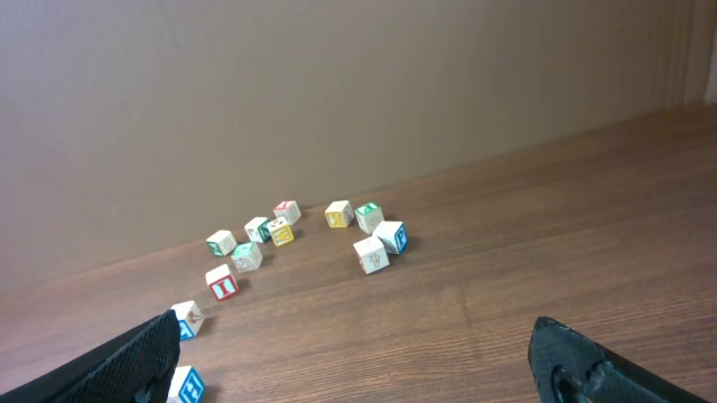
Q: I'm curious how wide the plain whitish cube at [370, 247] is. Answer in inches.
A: 1.2 inches
